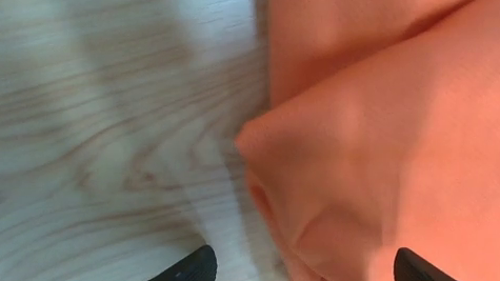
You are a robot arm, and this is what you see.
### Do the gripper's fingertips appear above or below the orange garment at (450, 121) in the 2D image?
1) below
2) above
1

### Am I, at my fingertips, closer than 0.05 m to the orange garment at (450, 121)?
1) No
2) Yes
1

